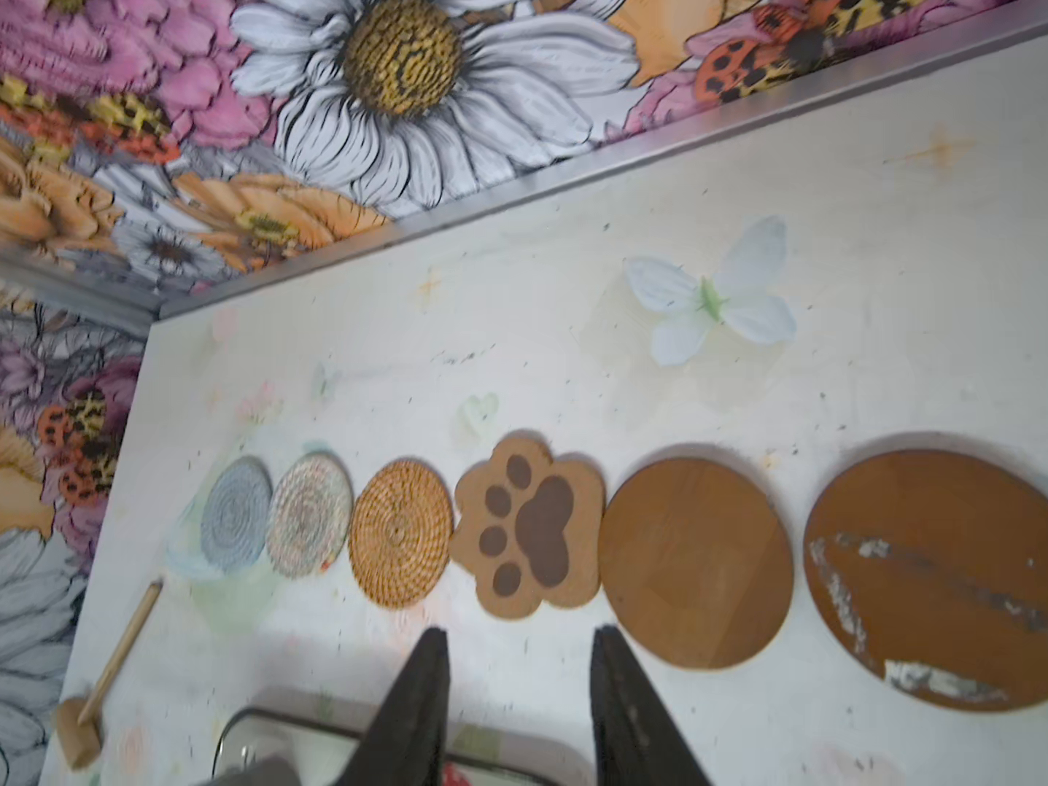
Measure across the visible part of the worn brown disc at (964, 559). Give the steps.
Actual size ≈ 10.7 cm
Endpoints: (900, 689), (1008, 473)
Size in the image = √((1008 − 900)² + (689 − 473)²) = 241 px
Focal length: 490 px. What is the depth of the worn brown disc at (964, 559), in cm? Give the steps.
Distance from the camera = focal length × actual size ÷ size in the image = 490 × 10.7 ÷ 241 = 21.8 cm
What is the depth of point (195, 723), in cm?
46.7
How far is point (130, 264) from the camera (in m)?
0.66
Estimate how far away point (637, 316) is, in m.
0.35
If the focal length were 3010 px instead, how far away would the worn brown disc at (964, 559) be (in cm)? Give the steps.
Distance from the camera = focal length × actual size ÷ size in the image = 3010 × 10.7 ÷ 241 = 133.6 cm
